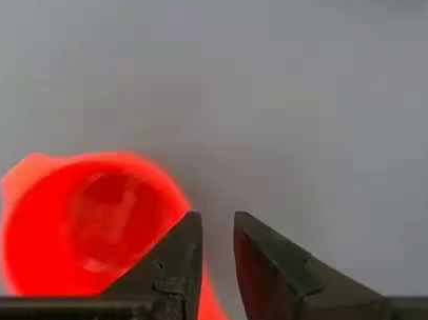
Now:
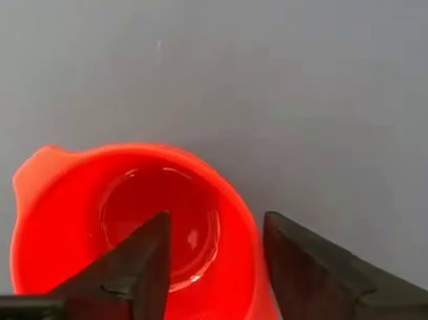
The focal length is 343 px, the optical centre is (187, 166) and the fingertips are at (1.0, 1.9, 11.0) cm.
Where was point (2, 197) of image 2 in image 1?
out of view
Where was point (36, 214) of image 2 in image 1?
[23, 211]
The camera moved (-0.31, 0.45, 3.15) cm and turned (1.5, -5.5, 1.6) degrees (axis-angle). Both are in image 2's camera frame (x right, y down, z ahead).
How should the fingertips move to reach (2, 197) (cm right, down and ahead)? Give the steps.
Same point in image 1: out of view, so can't triangulate
Depth by eye ≈ 15.0 cm
Right of the camera = (x - centre x) · depth / focal length = (2 - 187) · 15.0 / 343 = -8.1 cm
Down from the camera = (y - centre y) · depth / focal length = (197 - 166) · 15.0 / 343 = 1.4 cm
From the fingertips = (right, down, depth) - fingertips = (-8.1, 1.4, 15.0) - (1.0, 1.9, 11.0) = (-9.1, -0.5, 4.0) cm
Between the fingers? no
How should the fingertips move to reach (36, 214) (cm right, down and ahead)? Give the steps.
Same point in image 1: (23, 211)
Lens distortion: small
With the camera's turn undone = (23, 211) rotated by (-1.5, 5.5, -1.6) degrees = (63, 222)
Shift in x = 63 - 36 = 27 px
Pixels from centre = 63 - 187 = -124 px
Depth = (focal length · move right - pixels from centre · move ahead) / shift = (343 · (-0.31) - (-124) · 3.15) / 27 = (-106.33 - (-390.6)) / 27 = 284.27 / 27 = 10.5 cm
Right of the camera = (x - centre x) · depth / focal length = (36 - 187) · 10.5 / 343 = -4.6 cm
Down from the camera = (y - centre y) · depth / focal length = (214 - 166) · 10.5 / 343 = 1.5 cm
From the fingertips = (right, down, depth) - fingertips = (-4.6, 1.5, 10.5) - (1.0, 1.9, 11.0) = (-5.6, -0.4, -0.5) cm
Between the fingers? no
